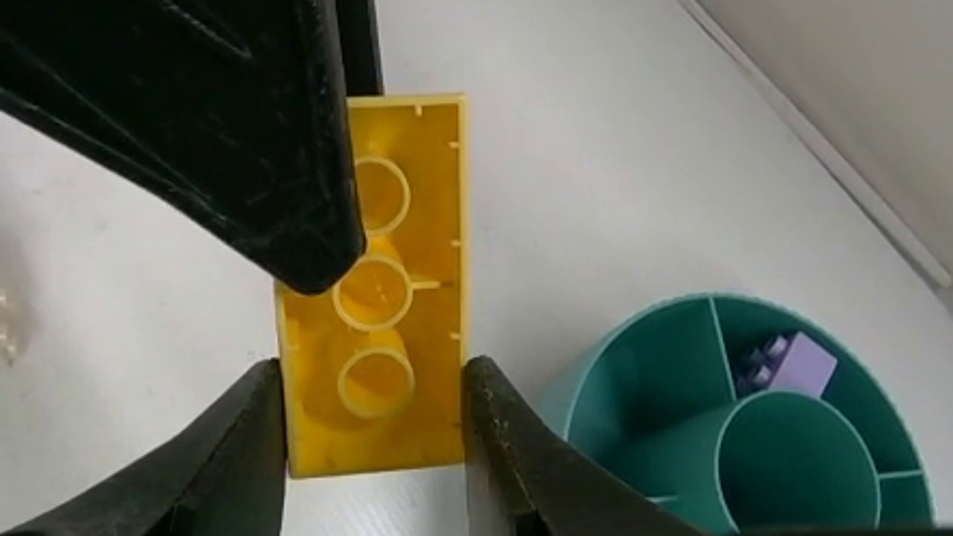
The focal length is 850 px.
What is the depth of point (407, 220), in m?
0.14
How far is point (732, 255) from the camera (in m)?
0.45
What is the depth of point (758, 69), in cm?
50.4
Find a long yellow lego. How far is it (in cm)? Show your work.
Position in the image: (373, 349)
Opposite edges: (369, 98), (374, 471)
Size in pixels = √((374 − 369)² + (471 − 98)²) = 373 px
Physical size ≈ 6.3 cm
Depth = focal length × physical size ÷ size in pixels = 850 × 6.3 ÷ 373 = 14.4 cm
